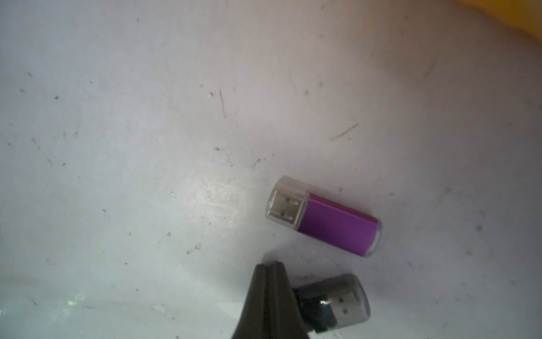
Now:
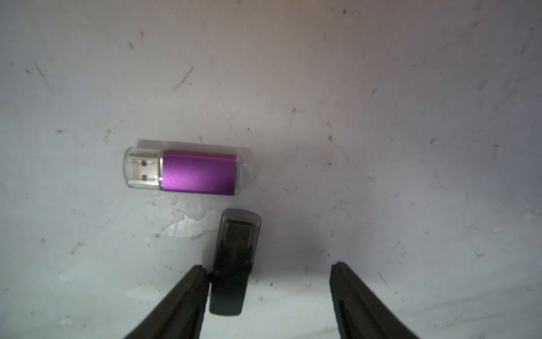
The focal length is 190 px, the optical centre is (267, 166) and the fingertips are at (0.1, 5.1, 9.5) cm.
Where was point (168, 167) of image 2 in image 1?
[311, 213]
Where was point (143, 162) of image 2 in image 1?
[287, 200]
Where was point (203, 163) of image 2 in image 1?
[345, 219]
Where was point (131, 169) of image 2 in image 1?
[274, 202]
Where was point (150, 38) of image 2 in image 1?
[326, 89]
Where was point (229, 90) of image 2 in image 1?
[386, 153]
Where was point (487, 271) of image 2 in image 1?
out of view
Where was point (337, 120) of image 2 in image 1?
[493, 213]
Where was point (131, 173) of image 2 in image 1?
[273, 206]
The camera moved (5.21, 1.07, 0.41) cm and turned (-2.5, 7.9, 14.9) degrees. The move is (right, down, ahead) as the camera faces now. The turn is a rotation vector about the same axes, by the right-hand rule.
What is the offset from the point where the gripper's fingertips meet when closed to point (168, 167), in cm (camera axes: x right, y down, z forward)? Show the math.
In image 1: (311, 213)
Lens distortion: small
Without the rotation = (311, 213) rotated by (2.5, -7.9, -14.9) degrees = (293, 194)
Disparity in x = 293 - 168 = 125 px
Pixels from centre = 293 - 267 = 26 px
Depth = (focal length × move right - pixels from centre × move ahead) / disparity = (190 × 5.21 - 26 × 0.41) / 125 = (989.9 - 10.66) / 125 = 979.24 / 125 = 7.8 cm
Right of the camera = (x - centre x) × depth / focal length = (168 - 267) × 7.8 / 190 = -4.1 cm
Down from the camera = (y - centre y) × depth / focal length = (167 - 166) × 7.8 / 190 = 0.0 cm
Offset = (right, down, depth) - fingertips = (-4.1, 0.0, 7.8) - (0.1, 5.1, 9.5) = (-4.2, -5.1, -1.7) cm
Between the fingers? no
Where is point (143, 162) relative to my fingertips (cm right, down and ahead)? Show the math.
In image 1: (287, 200)
Lens distortion: small
Without the rotation = (287, 200) rotated by (2.5, -7.9, -14.9) degrees = (268, 189)
Disparity in x = 268 - 143 = 125 px
Pixels from centre = 268 - 267 = 1 px
Depth = (focal length × move right - pixels from centre × move ahead) / disparity = (190 × 5.21 - 1 × 0.41) / 125 = (989.9 - 0.41) / 125 = 989.49 / 125 = 7.9 cm
Right of the camera = (x - centre x) × depth / focal length = (143 - 267) × 7.9 / 190 = -5.2 cm
Down from the camera = (y - centre y) × depth / focal length = (162 - 166) × 7.9 / 190 = -0.2 cm
Offset = (right, down, depth) - fingertips = (-5.2, -0.2, 7.9) - (0.1, 5.1, 9.5) = (-5.3, -5.3, -1.6) cm
Between the fingers? no
